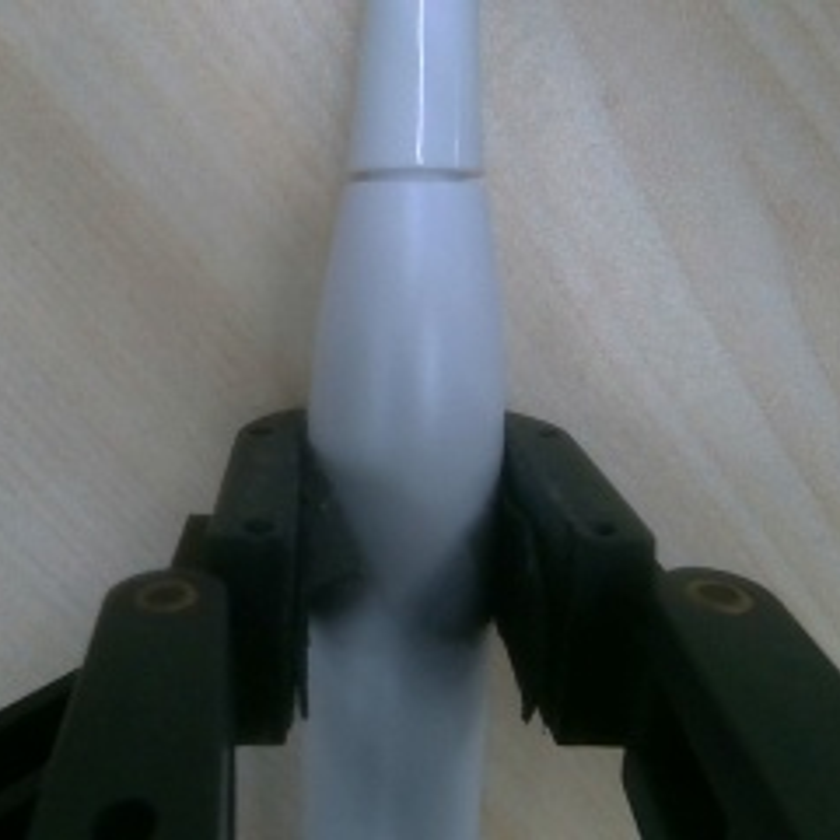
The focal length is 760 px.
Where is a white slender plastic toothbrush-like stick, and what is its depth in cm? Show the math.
Location: (411, 365)
Opposite edges: (309, 419), (502, 421)
Span in the image = sqrt((502 - 309)^2 + (421 - 419)^2) = 193 px
Real span: about 2.1 cm
Depth = focal length * real span / span in the image = 760 * 2.1 / 193 = 8.3 cm
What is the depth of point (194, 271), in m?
0.11
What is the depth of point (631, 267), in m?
0.11
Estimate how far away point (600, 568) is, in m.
0.07
